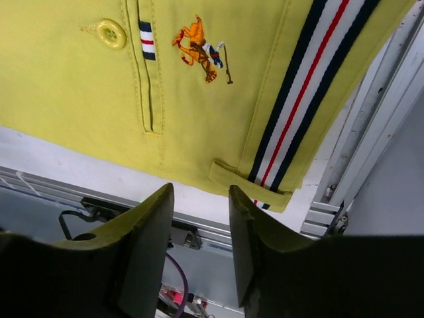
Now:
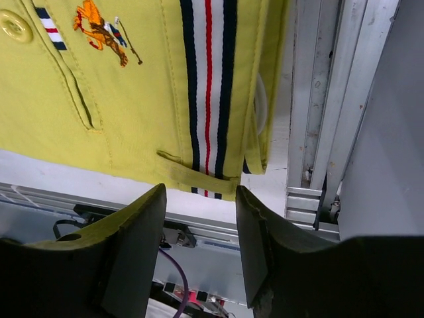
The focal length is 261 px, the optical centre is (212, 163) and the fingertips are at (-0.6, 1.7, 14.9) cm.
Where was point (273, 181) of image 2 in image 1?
[302, 195]
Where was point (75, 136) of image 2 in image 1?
[130, 136]
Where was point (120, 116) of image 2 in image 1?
[186, 124]
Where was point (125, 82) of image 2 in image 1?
[203, 96]
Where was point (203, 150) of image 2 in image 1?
[264, 165]
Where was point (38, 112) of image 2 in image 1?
[99, 110]
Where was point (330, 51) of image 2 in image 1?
[381, 87]
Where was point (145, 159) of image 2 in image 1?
[199, 166]
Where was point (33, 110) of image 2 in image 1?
[94, 108]
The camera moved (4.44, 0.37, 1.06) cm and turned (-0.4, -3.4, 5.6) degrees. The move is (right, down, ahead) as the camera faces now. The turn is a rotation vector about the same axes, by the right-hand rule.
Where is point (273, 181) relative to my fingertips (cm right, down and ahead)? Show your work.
In image 1: (302, 195)
Lens distortion: small
Without the rotation = (302, 195) rotated by (0.4, 3.4, -5.6) degrees = (322, 184)
Disparity in x = 322 - 273 = 49 px
Pixels from centre = 322 - 212 = 110 px
Depth = (focal length * move right - pixels from centre * move ahead) / disparity = (261 * 4.44 - 110 * 1.06) / 49 = (1158.84 - 116.6) / 49 = 1042.24 / 49 = 21.3 cm
Right of the camera = (x - centre x) * depth / focal length = (273 - 212) * 21.3 / 261 = 5.0 cm
Down from the camera = (y - centre y) * depth / focal length = (181 - 163) * 21.3 / 261 = 1.5 cm
From the fingertips = (right, down, depth) - fingertips = (5.0, 1.5, 21.3) - (-0.6, 1.7, 14.9) = (5.6, -0.2, 6.4) cm
If I closed now, would that point be between the fingertips? no
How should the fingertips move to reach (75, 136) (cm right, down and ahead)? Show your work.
In image 1: (130, 136)
Lens distortion: small
Without the rotation = (130, 136) rotated by (0.4, 3.4, -5.6) degrees = (144, 142)
Disparity in x = 144 - 75 = 69 px
Pixels from centre = 144 - 212 = -68 px
Depth = (focal length * move right - pixels from centre * move ahead) / disparity = (261 * 4.44 - (-68) * 1.06) / 69 = (1158.84 - (-72.08)) / 69 = 1230.92 / 69 = 17.8 cm
Right of the camera: about -9.5 cm
Down from the camera: about -1.9 cm
From the fingertips = (right, down, depth) - fingertips = (-9.5, -1.9, 17.8) - (-0.6, 1.7, 14.9) = (-8.9, -3.6, 2.9) cm
If I closed now, would that point be between the fingertips? no
